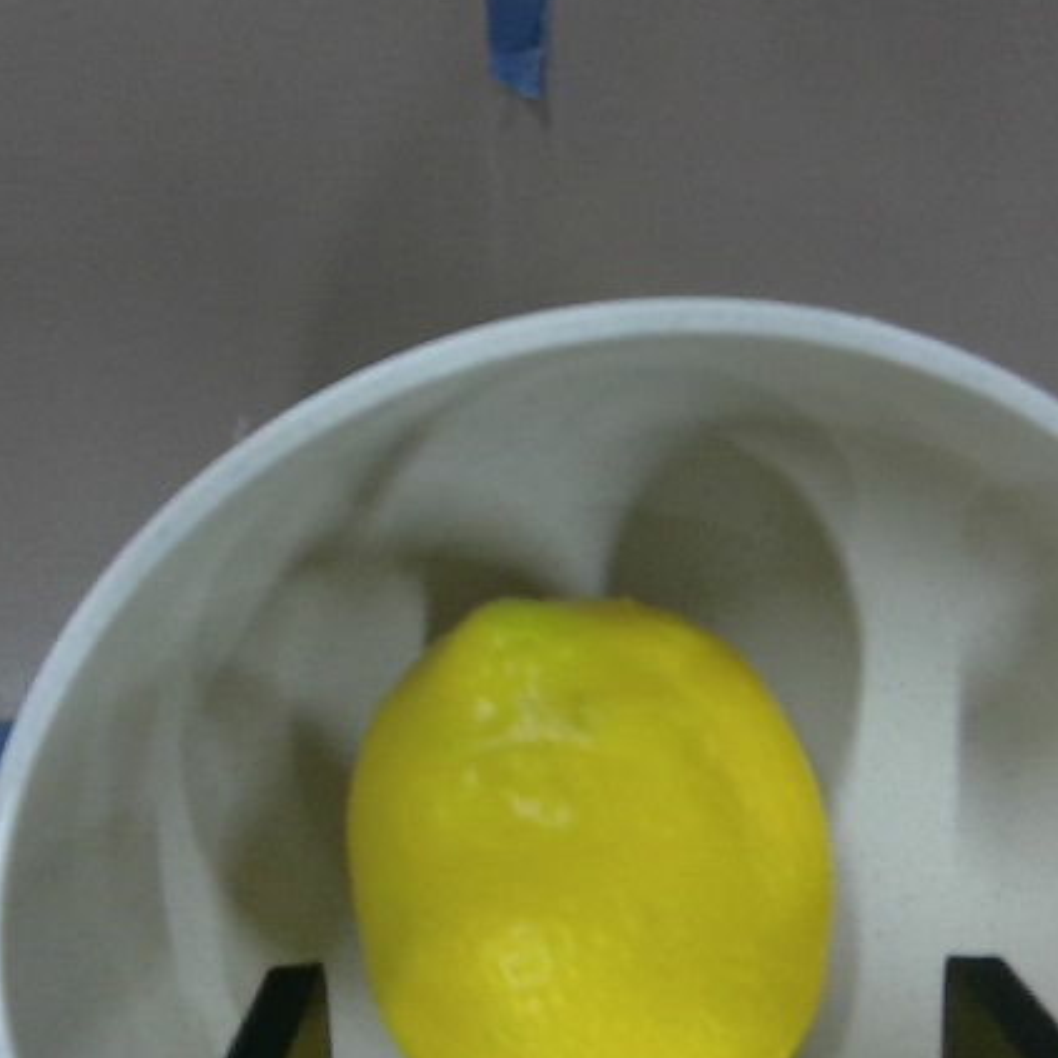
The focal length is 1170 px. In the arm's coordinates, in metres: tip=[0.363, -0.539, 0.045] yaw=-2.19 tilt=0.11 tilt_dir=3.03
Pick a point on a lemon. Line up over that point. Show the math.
Lemon: at (592, 838)
Where the gripper would land: (629, 1001)
Error right in the picture: about -0.006 m
Error up in the picture: about 0.031 m
Picture right, in the arm's axes = (cos(yaw), sin(yaw)) = (cos(-2.19), sin(-2.19)) = (-0.580, -0.814)
Picture up, in the arm's axes = (-sin(yaw), cos(yaw)) = (0.814, -0.580)
Move = error right * picture right + error up * picture up = -0.006 * (-0.580, -0.814) + 0.031 * (0.814, -0.580) = (0.029, -0.013) m
Goal = tip + move = (0.363, -0.539) + (0.029, -0.013) = (0.392, -0.552) m
Distance to move = sqrt(0.029^2 + (-0.013)^2) = 0.032 m
Already lined up (within 0.02 m)? 0.032 >= 0.02, so no
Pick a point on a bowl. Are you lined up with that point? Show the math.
Bowl: at (1016, 658)
Where the gripper would land: (629, 1001)
Error right in the picture: about 0.058 m
Error up in the picture: about 0.043 m
Picture right, in the arm's axes = (cos(yaw), sin(yaw)) = (cos(-2.19), sin(-2.19)) = (-0.580, -0.814)
Picture up, in the arm's axes = (-sin(yaw), cos(yaw)) = (0.814, -0.580)
Move = error right * picture right + error up * picture up = 0.058 * (-0.580, -0.814) + 0.043 * (0.814, -0.580) = (0.001, -0.072) m
Goal = tip + move = (0.363, -0.539) + (0.001, -0.072) = (0.364, -0.611) m
Distance to move = sqrt(0.001^2 + (-0.072)^2) = 0.072 m
Lined up (within 0.02 m)? 0.072 >= 0.02, so no
